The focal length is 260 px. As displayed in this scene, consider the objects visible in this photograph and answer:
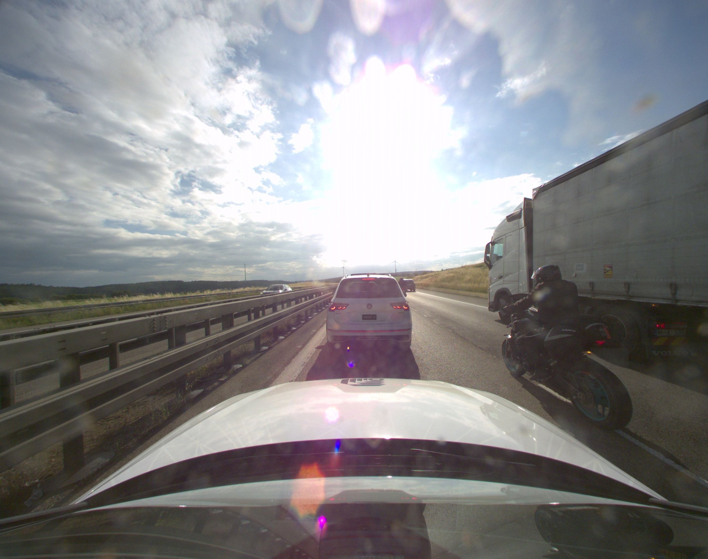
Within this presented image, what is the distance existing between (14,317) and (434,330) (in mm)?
18744

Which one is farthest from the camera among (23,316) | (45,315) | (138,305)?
(138,305)

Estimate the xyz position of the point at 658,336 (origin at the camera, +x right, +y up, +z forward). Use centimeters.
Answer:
(257, -50, 227)

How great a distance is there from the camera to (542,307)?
9.78 ft

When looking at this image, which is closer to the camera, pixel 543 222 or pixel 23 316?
pixel 543 222

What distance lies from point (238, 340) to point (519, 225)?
27.3 feet

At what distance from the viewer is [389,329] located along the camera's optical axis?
5.10 m

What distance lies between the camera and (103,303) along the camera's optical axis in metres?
16.6

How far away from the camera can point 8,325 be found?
39.6 feet

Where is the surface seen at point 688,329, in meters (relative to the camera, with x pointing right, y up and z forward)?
(5.19, -0.81, 4.18)

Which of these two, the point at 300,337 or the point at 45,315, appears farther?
the point at 45,315

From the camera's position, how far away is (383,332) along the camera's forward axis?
5.06 metres

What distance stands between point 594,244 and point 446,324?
4440mm

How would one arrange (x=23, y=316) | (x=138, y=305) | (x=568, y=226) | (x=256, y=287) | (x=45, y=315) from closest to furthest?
(x=568, y=226), (x=23, y=316), (x=45, y=315), (x=138, y=305), (x=256, y=287)

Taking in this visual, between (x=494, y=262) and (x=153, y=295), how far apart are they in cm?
2355

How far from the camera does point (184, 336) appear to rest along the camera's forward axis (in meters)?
3.75

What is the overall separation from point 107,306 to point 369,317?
20.0 metres

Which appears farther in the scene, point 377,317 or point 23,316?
point 23,316

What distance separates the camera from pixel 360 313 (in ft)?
16.9

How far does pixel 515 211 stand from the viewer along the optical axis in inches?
332

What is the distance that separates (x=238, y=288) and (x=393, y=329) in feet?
114

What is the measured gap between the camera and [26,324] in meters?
12.6

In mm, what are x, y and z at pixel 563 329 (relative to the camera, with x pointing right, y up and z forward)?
(2292, -572, 2968)
